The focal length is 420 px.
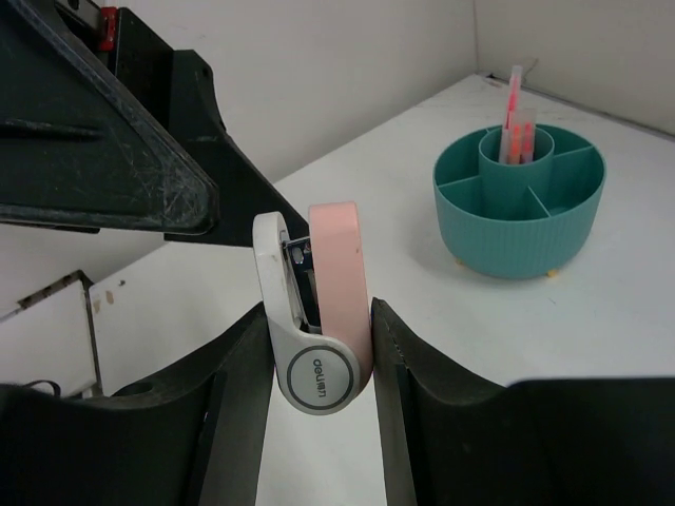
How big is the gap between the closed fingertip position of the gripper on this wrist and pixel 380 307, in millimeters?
24

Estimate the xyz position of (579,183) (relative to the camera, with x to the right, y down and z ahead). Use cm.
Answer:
(22.8, -6.9, 39.3)

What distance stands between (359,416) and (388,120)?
0.48 meters

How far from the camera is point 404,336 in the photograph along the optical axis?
106mm

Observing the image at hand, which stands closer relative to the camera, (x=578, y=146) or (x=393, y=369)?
(x=393, y=369)

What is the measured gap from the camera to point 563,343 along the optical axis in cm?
35.7

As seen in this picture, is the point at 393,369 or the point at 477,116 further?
the point at 477,116

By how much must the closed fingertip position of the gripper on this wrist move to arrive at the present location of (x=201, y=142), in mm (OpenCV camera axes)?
(-63, -75, 57)

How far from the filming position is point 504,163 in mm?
388

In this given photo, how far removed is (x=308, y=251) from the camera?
13.2 cm

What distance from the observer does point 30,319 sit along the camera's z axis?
1.817 ft

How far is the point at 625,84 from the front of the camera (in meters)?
0.53

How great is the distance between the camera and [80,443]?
0.04 meters

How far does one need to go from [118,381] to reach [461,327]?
0.37m

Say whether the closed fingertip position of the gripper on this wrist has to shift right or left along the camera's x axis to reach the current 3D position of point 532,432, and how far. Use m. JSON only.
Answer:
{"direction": "right", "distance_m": 0.020}

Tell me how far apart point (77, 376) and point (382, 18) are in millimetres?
625

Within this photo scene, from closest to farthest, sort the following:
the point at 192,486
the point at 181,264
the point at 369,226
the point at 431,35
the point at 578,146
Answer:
the point at 192,486 < the point at 578,146 < the point at 369,226 < the point at 181,264 < the point at 431,35

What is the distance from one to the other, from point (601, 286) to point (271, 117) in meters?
0.47

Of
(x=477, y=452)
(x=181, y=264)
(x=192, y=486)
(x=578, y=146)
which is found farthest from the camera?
(x=181, y=264)

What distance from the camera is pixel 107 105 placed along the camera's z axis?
0.342 feet

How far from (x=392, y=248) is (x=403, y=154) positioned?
0.600 feet

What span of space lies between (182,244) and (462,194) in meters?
0.39

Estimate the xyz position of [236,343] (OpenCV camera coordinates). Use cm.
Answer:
(-2.5, 2.1, 10.1)

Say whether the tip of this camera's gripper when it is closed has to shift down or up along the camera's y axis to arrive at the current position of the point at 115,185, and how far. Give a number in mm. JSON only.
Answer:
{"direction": "up", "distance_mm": 37}

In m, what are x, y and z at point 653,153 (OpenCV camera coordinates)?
(0.366, -0.120, 0.480)

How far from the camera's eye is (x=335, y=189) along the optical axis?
1.919ft
